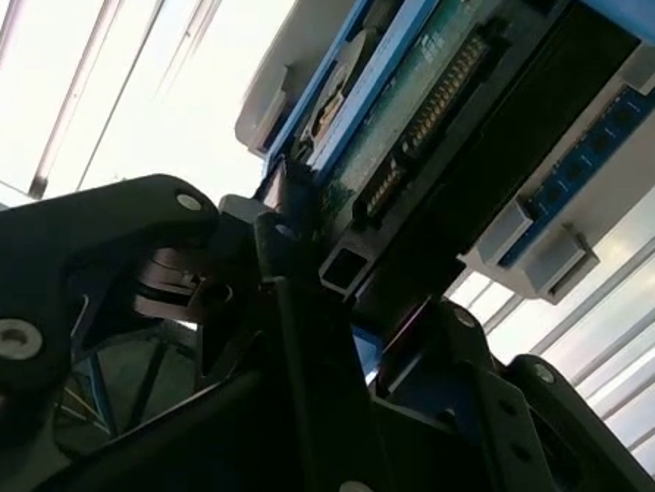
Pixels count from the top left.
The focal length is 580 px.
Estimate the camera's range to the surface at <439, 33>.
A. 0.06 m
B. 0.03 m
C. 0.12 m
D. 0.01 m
C
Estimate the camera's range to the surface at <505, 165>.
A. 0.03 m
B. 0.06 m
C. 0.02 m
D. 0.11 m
D
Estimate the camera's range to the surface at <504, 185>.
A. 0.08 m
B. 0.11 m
B
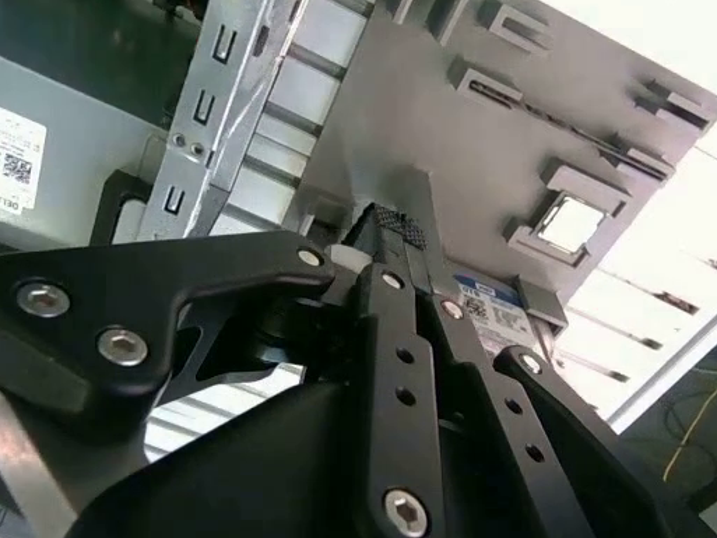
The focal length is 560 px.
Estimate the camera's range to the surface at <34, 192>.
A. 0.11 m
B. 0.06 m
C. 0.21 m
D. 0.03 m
C
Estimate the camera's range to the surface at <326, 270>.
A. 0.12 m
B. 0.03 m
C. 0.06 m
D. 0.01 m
A
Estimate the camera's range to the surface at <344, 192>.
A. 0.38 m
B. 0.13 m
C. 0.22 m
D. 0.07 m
A
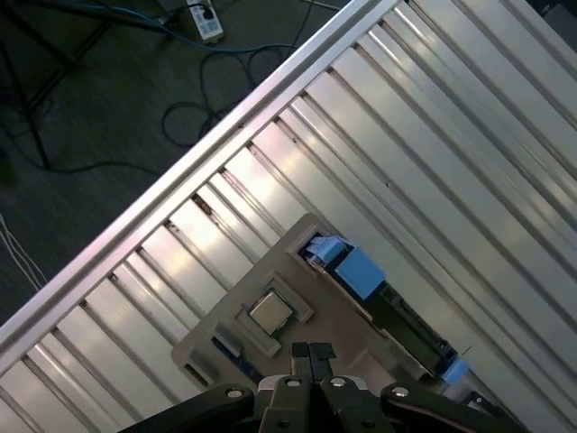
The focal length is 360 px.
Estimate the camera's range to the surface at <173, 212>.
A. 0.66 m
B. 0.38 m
B
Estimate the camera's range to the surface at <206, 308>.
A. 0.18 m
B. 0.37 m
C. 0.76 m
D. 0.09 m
B
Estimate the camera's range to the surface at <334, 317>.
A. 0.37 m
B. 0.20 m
A
